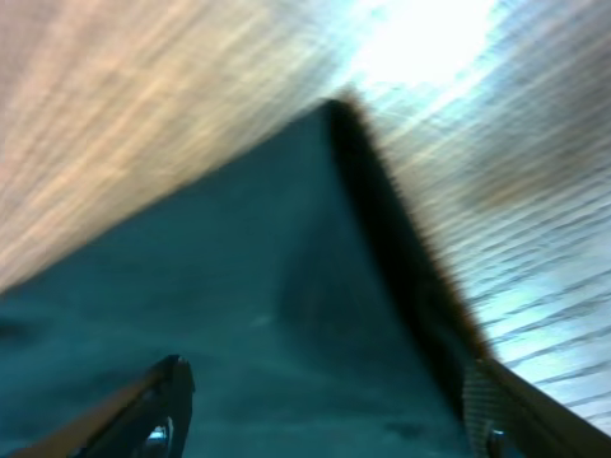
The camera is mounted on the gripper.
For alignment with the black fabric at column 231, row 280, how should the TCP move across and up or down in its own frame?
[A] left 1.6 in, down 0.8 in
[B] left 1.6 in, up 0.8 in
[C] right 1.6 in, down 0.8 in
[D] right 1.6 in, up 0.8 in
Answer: A
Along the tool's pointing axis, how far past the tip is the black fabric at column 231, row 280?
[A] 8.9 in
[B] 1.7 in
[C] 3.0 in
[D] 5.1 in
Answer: C
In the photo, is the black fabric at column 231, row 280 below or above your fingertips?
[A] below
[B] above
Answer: B
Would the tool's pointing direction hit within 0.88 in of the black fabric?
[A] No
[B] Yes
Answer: A
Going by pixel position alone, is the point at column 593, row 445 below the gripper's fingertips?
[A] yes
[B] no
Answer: A
